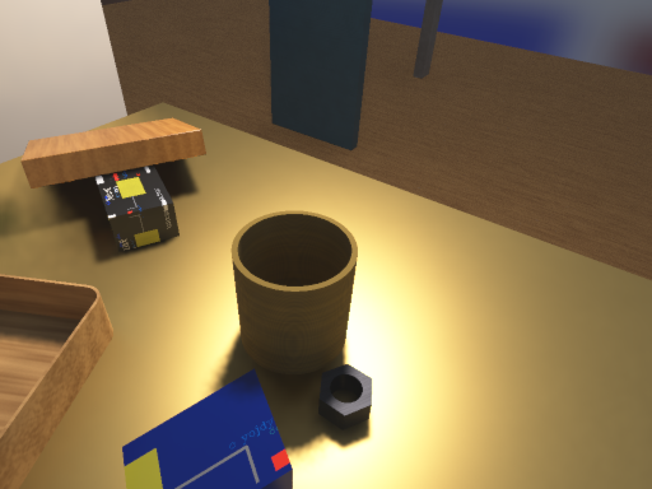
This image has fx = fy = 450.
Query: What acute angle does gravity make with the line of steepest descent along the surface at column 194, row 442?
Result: 68 degrees
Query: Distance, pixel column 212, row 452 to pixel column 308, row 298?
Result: 10 centimetres
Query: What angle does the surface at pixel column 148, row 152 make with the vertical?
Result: 17 degrees
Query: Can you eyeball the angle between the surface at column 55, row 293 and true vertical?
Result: 0 degrees
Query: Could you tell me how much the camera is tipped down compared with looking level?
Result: 39 degrees
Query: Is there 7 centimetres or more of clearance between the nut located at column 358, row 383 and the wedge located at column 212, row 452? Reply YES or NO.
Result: NO
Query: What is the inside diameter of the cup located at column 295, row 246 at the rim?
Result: 7 centimetres
